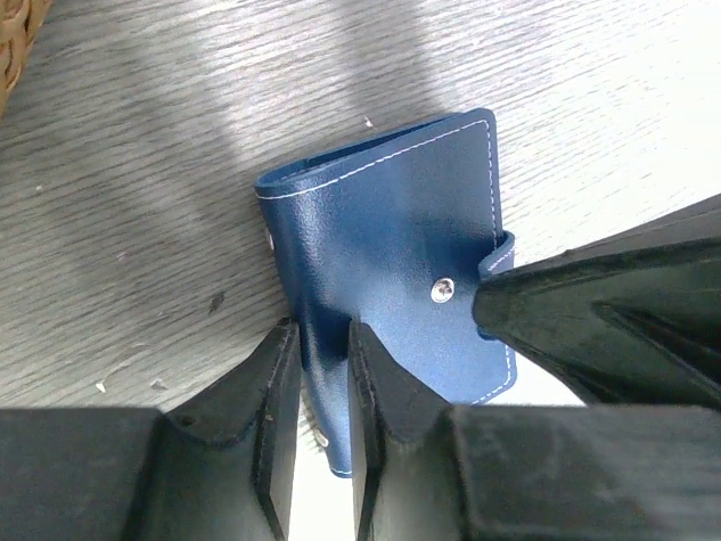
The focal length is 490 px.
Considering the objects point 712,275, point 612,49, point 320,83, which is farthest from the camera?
point 612,49

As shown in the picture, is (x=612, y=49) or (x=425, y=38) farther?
(x=612, y=49)

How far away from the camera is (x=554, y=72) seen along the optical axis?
0.177 meters

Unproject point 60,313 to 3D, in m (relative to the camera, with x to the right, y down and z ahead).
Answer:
(-0.074, 0.011, 0.116)

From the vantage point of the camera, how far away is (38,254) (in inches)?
4.32

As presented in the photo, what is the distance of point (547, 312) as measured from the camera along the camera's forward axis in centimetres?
11.8

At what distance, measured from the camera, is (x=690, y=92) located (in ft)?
0.730

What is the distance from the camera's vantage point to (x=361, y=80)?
140 mm

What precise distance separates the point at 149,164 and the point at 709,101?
0.245 metres

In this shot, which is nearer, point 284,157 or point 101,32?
point 101,32

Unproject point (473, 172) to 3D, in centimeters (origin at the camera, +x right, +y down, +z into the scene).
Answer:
(3.3, -2.9, 14.8)

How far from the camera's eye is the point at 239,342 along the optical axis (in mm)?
144

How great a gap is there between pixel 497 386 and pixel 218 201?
0.400 feet

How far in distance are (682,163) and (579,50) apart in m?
0.095

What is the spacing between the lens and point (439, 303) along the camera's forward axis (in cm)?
15.8

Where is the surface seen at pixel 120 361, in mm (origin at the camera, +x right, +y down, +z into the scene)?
(-64, 24, 127)

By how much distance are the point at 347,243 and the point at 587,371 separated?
0.066m

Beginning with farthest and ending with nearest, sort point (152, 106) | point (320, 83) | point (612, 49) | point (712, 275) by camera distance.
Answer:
1. point (612, 49)
2. point (320, 83)
3. point (152, 106)
4. point (712, 275)

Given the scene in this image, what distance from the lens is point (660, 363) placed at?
0.333 feet

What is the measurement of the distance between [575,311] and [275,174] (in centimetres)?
8.0

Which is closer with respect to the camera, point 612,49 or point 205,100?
point 205,100

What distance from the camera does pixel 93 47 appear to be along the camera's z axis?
10.4 cm

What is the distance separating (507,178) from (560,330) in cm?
7.9
